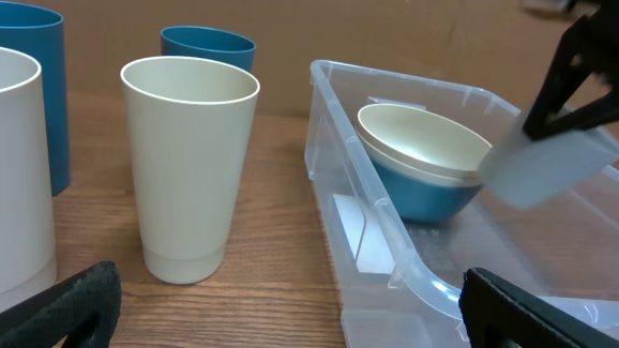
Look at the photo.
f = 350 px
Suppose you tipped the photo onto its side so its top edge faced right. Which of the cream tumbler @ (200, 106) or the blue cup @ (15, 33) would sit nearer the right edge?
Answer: the blue cup
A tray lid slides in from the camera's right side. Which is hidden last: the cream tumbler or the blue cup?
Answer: the blue cup
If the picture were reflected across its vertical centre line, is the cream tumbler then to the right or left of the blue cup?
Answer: left
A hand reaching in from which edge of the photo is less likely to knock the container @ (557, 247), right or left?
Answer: left
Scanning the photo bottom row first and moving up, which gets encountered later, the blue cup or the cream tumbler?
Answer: the blue cup
